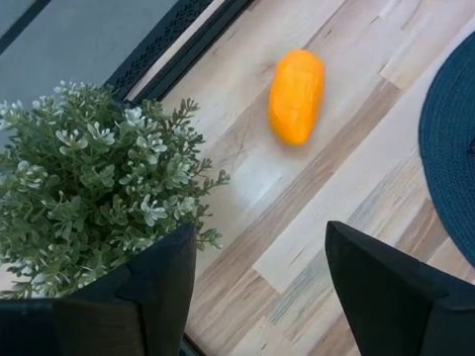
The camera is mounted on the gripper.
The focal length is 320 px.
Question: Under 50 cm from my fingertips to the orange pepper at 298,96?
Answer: Yes

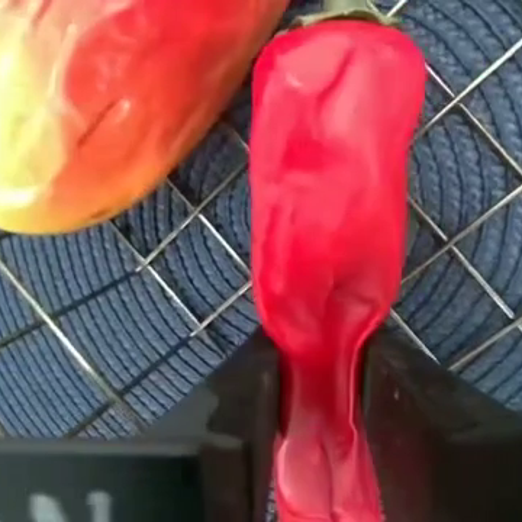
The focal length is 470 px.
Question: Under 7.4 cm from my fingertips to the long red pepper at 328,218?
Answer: Yes

